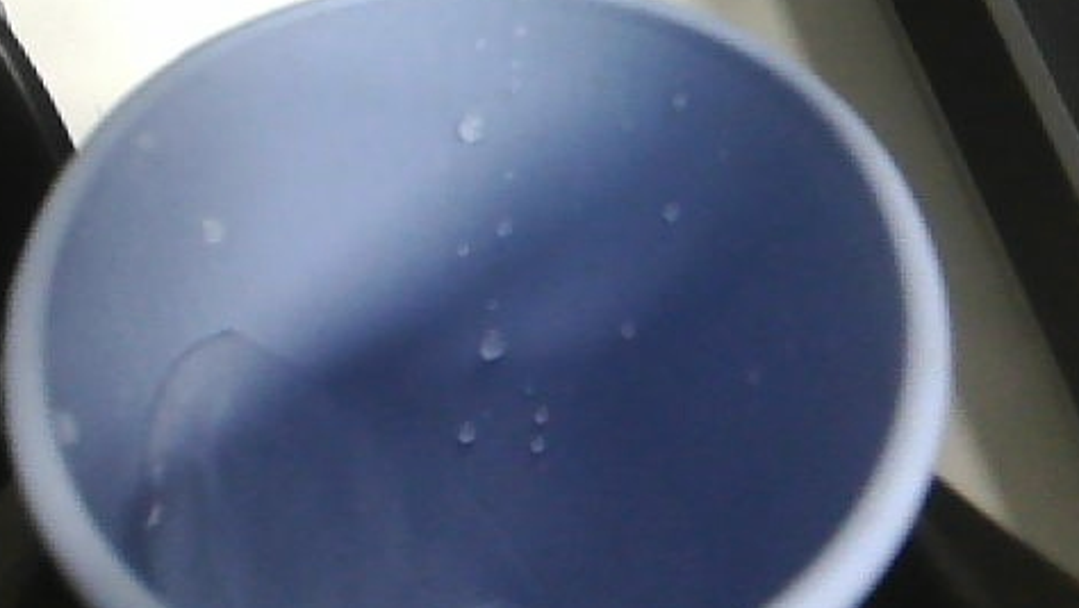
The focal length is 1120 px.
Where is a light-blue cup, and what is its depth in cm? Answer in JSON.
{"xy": [479, 360], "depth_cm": 15.1}
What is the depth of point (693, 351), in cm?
13.1
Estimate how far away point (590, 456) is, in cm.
15.1
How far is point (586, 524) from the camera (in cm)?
15.5
